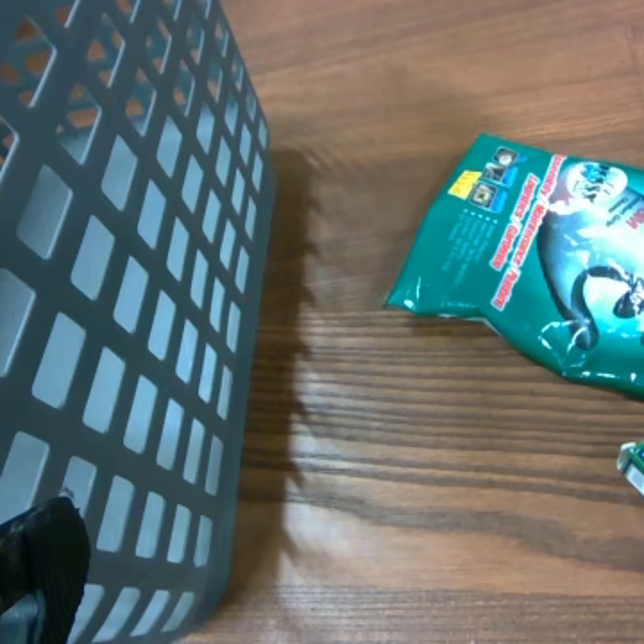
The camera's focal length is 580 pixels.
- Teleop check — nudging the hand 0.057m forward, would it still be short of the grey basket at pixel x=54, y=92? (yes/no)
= Yes
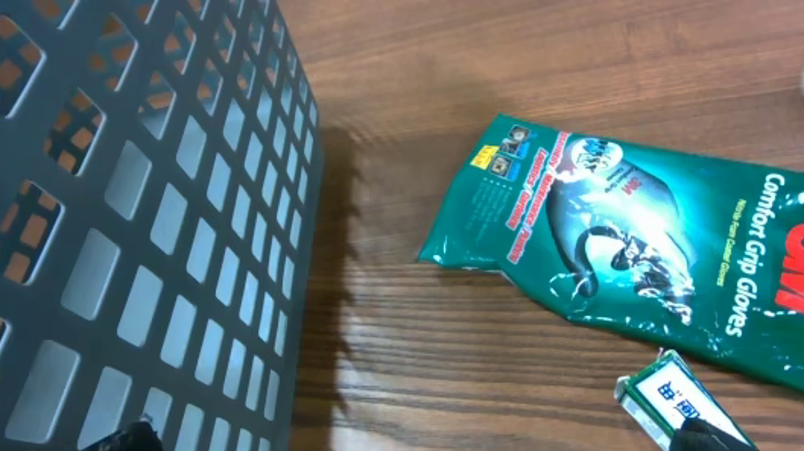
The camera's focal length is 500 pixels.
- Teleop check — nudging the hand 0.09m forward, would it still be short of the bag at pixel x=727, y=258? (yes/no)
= Yes
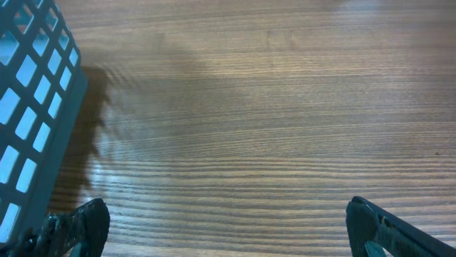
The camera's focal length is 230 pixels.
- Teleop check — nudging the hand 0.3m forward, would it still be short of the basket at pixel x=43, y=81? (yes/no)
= No
